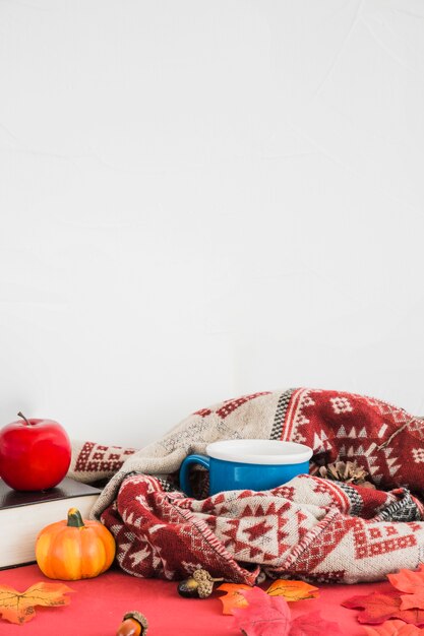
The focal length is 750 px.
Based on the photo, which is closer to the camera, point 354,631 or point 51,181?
point 354,631

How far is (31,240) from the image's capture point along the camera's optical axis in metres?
1.16

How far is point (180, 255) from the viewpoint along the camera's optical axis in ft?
4.27

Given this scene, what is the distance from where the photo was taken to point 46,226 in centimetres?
117

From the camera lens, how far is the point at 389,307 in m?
1.46

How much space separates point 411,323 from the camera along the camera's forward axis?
1468 millimetres

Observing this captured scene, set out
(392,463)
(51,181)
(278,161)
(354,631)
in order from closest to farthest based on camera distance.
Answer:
(354,631) → (392,463) → (51,181) → (278,161)

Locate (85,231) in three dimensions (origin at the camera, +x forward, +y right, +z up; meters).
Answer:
(1.21, -0.20, 0.14)

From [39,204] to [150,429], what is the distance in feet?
1.36

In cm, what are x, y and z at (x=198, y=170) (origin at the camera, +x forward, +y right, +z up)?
(132, -2, 26)

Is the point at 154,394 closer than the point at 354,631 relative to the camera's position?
No

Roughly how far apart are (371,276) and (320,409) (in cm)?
49

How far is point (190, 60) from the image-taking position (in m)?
1.30

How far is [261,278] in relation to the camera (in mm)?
1386

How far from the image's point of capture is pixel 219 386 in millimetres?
1350

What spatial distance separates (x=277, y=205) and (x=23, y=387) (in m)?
0.57

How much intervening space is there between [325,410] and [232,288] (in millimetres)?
402

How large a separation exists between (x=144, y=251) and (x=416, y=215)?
0.56 meters

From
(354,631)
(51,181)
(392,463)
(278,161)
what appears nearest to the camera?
(354,631)

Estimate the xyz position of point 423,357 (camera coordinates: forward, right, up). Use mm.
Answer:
(1472, 415, -77)

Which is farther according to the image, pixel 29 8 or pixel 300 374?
pixel 300 374

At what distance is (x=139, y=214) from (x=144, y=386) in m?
0.29

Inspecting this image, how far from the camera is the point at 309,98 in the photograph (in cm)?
140
